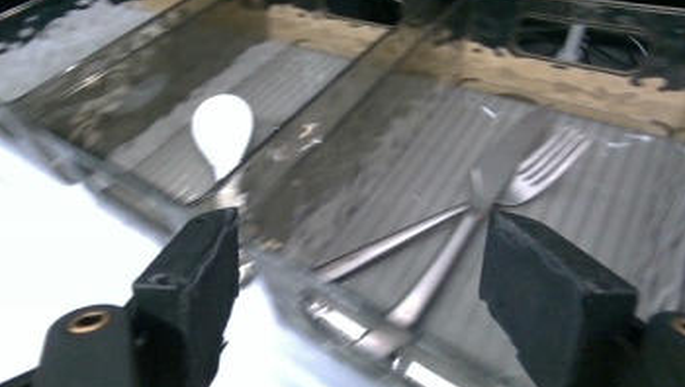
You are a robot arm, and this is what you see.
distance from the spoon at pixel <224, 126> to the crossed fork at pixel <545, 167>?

~0.227 metres

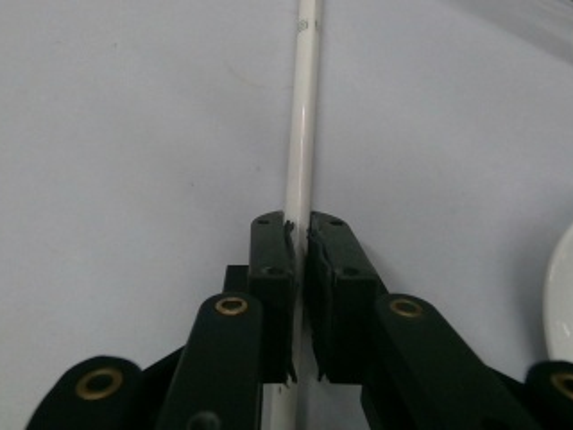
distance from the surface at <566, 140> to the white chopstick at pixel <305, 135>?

~0.085 metres

